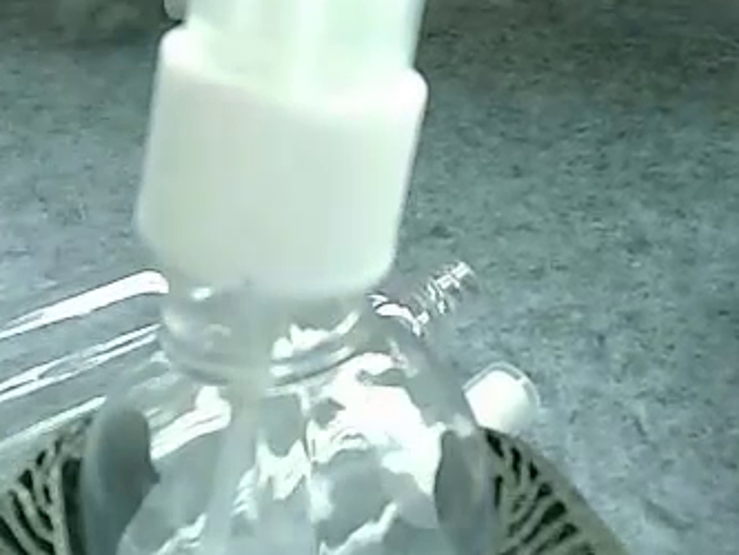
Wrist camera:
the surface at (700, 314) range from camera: 28.2 centimetres
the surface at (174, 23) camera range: 41.9 centimetres
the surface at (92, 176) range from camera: 34.0 centimetres
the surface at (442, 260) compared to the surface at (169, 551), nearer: the surface at (169, 551)
